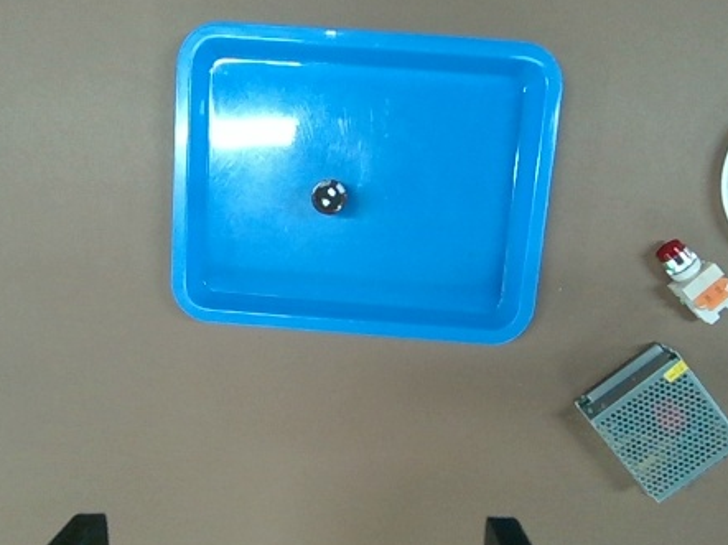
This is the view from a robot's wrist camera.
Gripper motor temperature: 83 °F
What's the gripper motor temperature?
83 °F
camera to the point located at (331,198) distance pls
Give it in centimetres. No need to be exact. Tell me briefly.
Looks like 55 cm.
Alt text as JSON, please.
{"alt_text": "A blue tray holding a small round black-and-white object, with a perforated metal box and other items to the right."}
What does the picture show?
A blue tray with a small dark round object in it sits on a brownish surface, with a perforated metal box and a small red-and-white device to the right.
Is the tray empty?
No, it isn't.
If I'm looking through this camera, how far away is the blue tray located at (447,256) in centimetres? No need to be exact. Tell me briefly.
61 cm.
